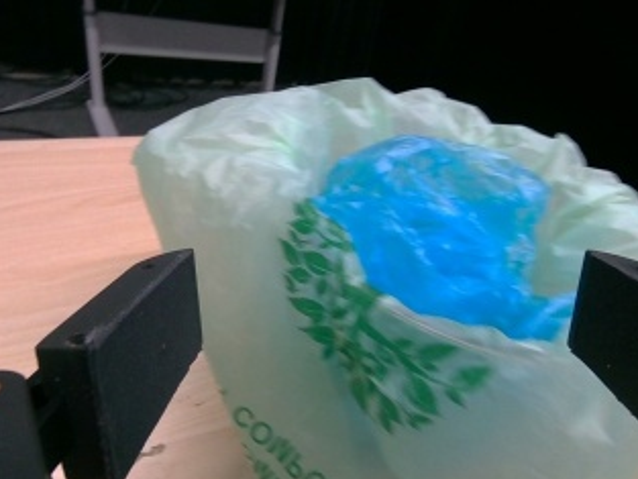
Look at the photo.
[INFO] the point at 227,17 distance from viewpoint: 218 cm
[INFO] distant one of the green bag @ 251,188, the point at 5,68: the point at 5,68
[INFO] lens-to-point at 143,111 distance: 207 cm
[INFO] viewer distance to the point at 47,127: 179 cm
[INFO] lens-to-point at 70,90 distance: 206 cm
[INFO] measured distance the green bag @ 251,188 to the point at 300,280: 3 cm
